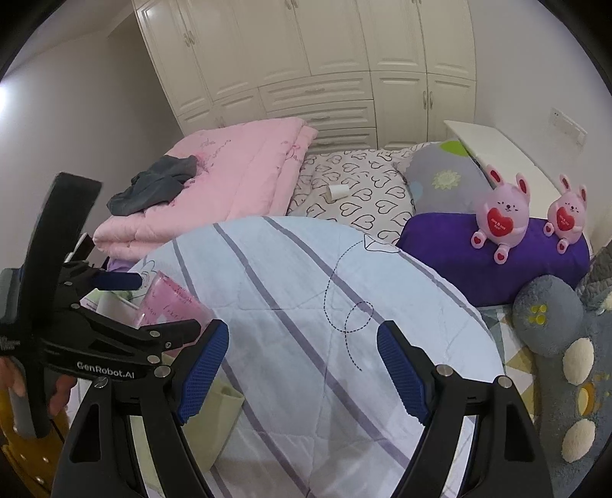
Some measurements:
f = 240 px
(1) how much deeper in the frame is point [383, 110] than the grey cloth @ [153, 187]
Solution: 23.2 inches
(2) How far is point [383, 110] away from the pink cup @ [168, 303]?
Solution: 69.7 inches
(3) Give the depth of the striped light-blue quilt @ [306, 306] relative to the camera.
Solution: 8.3 inches
